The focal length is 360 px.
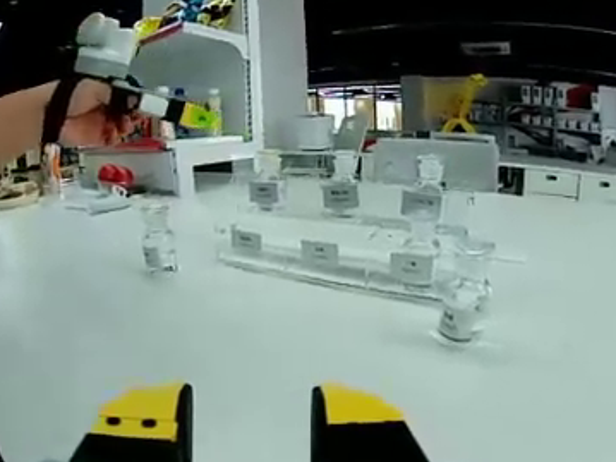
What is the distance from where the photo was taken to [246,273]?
0.471 meters

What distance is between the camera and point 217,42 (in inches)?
42.01

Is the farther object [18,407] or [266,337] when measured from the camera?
[266,337]

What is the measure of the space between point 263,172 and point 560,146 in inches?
227.88

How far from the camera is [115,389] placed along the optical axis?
0.233 metres

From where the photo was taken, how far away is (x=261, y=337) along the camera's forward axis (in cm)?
32.6

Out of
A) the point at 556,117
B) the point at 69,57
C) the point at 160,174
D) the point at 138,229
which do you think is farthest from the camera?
the point at 556,117

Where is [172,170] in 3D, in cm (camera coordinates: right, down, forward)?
(-39.8, -17.7, 100.4)

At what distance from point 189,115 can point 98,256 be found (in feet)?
0.990

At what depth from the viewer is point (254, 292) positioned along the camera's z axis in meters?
0.416

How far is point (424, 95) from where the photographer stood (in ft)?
17.690

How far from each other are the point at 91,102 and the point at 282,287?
0.310 metres

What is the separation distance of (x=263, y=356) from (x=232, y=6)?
1.277 metres

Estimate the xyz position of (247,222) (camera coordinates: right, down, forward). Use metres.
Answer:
(-0.085, -0.012, 0.508)

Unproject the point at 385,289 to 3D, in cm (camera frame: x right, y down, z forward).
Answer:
(9.1, 6.8, 41.2)

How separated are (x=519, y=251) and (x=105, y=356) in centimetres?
59.8

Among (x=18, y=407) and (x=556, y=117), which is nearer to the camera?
(x=18, y=407)

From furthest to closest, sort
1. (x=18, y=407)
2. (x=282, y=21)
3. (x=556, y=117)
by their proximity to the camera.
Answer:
(x=556, y=117), (x=282, y=21), (x=18, y=407)

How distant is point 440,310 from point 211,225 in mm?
487

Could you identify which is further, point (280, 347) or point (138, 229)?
point (138, 229)

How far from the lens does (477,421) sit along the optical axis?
0.682ft

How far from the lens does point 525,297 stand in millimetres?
379

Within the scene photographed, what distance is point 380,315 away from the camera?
14.42 inches
